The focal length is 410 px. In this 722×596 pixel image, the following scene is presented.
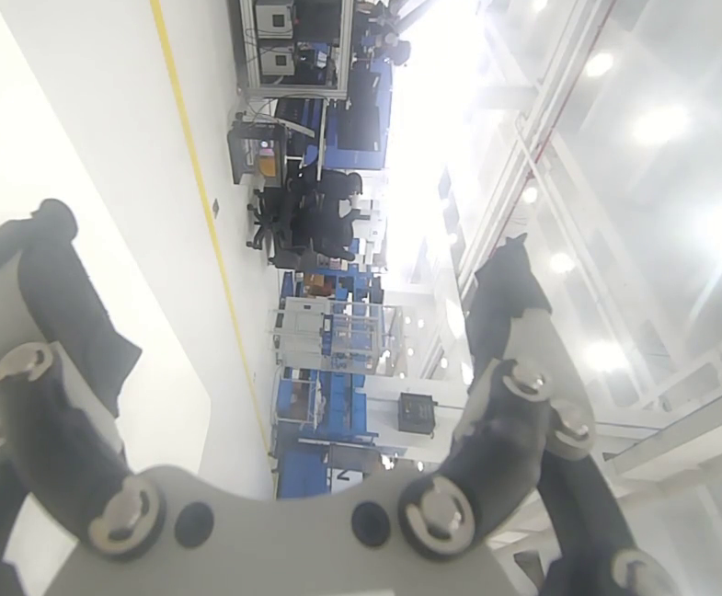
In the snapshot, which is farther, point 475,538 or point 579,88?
point 579,88

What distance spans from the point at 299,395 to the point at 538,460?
6258mm

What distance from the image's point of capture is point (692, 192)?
4.281 meters

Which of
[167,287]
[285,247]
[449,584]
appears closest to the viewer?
[449,584]

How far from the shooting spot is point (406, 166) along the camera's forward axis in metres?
6.296

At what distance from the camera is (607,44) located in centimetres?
502.3

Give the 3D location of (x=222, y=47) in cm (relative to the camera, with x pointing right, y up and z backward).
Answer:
(-95.3, 172.9, -246.9)

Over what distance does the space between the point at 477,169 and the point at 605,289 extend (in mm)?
2587

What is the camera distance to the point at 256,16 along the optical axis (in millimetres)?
2531

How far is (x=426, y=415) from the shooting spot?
6019mm

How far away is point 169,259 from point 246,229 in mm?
1750

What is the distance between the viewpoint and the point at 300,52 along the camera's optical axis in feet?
9.490

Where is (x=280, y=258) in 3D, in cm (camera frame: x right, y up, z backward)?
(-91.8, 45.4, -442.0)

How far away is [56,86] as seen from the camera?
42.09 inches

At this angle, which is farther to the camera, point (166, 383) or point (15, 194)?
point (166, 383)

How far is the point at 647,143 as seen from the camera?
15.380ft

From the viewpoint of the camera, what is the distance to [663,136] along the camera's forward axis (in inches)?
176.40

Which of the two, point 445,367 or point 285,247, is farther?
point 445,367

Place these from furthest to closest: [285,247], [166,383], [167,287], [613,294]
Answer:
[613,294] → [285,247] → [167,287] → [166,383]

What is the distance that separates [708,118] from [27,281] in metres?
5.307

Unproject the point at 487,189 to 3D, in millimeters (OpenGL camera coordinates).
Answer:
(1964, 1809, -6842)

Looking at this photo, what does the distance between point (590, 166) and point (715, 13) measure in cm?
180.7

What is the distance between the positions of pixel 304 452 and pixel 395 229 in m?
3.616
